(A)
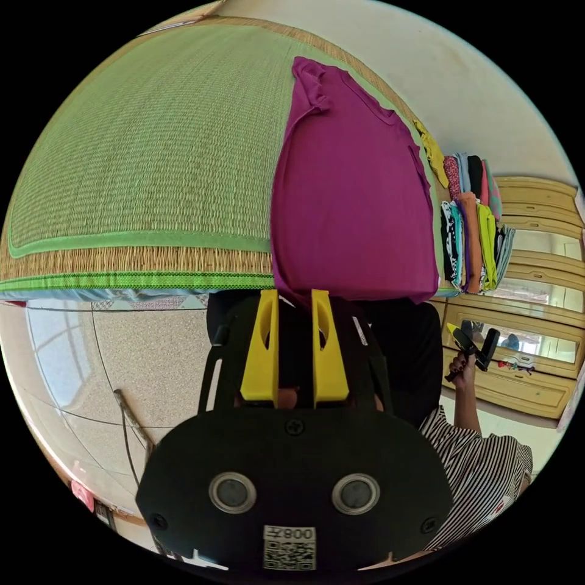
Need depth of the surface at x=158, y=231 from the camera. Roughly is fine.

0.13 m

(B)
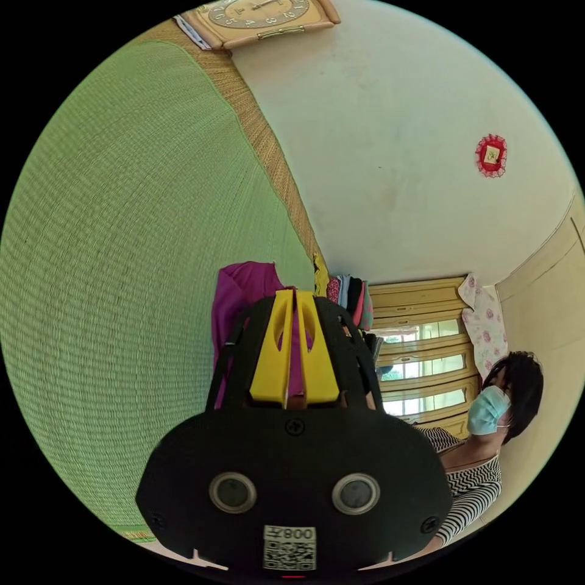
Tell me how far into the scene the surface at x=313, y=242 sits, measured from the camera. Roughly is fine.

1.07 m

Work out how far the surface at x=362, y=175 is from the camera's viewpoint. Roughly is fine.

0.68 m

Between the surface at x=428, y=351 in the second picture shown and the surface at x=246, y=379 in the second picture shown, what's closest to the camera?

the surface at x=246, y=379 in the second picture shown

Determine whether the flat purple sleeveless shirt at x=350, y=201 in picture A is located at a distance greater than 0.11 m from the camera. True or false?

true

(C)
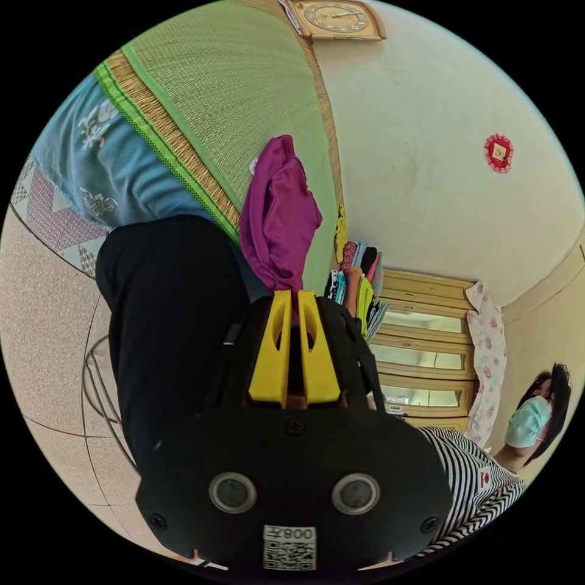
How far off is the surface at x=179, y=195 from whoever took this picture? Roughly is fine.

0.15 m

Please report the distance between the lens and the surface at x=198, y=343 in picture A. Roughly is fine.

0.69 m

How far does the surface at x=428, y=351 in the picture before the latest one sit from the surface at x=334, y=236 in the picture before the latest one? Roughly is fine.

1.54 m

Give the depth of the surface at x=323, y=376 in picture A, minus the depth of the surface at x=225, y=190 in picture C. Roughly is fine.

-0.12 m

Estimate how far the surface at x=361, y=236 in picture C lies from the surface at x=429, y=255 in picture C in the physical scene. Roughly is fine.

0.78 m

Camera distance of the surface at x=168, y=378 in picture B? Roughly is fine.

0.16 m

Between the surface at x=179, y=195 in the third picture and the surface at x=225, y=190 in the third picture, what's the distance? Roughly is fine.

0.06 m

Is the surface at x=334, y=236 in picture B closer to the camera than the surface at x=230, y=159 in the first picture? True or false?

false

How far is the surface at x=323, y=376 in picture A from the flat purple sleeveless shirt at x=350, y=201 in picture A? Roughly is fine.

0.27 m

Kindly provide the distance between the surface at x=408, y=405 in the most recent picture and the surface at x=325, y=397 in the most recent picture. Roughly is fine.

1.95 m

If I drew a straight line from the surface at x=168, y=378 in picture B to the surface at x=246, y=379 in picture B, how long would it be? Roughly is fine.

0.17 m

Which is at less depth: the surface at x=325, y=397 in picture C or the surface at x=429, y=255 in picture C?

the surface at x=325, y=397 in picture C

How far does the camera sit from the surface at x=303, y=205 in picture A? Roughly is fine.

0.21 m

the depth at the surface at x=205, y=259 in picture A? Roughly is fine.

0.16 m

